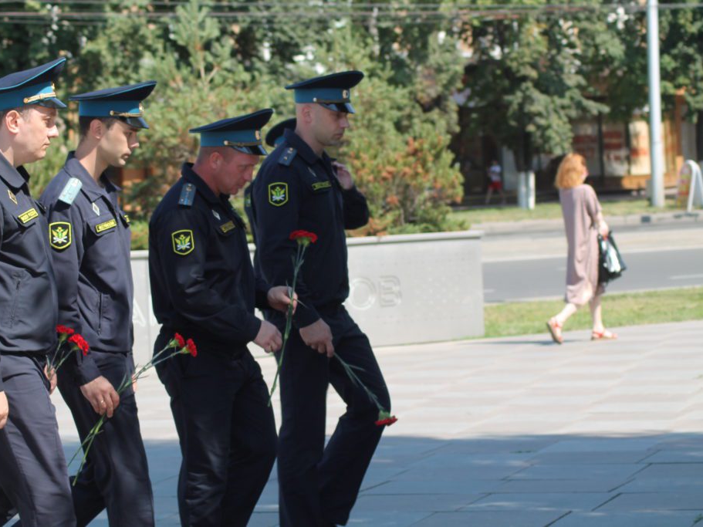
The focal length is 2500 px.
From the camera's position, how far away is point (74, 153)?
9.72m

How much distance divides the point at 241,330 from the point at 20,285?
141 centimetres

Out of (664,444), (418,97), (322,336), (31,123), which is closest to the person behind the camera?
(31,123)

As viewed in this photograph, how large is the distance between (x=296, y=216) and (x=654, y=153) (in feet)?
188

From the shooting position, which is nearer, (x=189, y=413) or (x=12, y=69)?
(x=189, y=413)

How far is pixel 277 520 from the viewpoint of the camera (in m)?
11.7

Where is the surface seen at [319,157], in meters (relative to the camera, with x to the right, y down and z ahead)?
(-0.14, -0.46, 10.79)

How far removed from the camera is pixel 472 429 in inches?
623

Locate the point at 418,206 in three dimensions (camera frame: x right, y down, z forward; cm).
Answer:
(72, -61, 2666)

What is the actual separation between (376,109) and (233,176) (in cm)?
2958

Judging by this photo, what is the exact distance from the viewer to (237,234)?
986 cm

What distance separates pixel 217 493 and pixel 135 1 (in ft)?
168

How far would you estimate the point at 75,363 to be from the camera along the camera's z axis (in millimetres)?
8937

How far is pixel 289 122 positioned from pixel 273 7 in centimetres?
5406

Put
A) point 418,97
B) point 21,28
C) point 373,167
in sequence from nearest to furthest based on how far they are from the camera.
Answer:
point 373,167 < point 21,28 < point 418,97

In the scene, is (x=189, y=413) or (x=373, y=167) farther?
(x=373, y=167)

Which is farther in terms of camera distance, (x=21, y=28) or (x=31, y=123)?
(x=21, y=28)

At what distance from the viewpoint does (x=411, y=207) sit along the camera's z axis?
26.7m

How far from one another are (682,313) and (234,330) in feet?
61.0

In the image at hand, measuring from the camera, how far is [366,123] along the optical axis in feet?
128

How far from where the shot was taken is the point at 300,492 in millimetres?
10346

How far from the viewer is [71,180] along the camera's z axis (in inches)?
367

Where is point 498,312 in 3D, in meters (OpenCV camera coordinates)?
(1.78, 0.59, 30.30)
